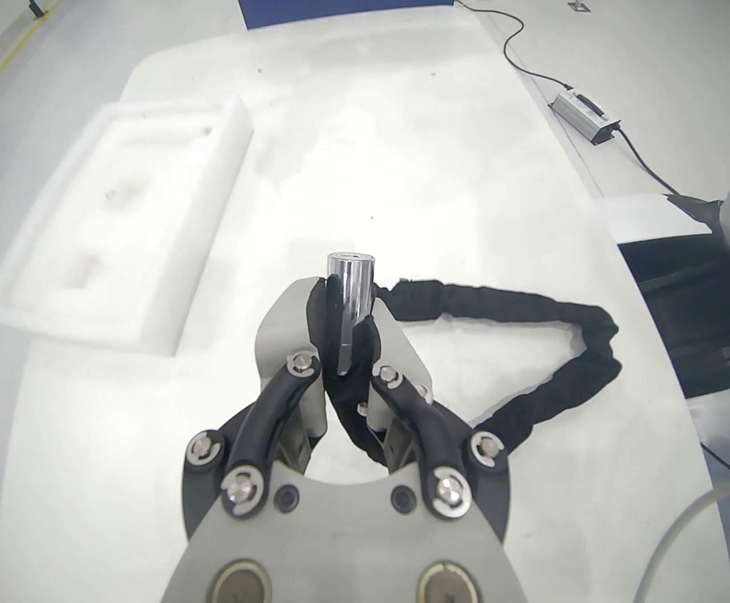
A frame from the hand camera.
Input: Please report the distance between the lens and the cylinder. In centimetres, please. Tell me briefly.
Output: The depth is 11.1 centimetres.
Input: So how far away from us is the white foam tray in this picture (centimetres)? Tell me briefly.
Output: It's about 24.4 centimetres away.
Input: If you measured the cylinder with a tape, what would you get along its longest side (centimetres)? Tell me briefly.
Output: It's 4.8 centimetres long.
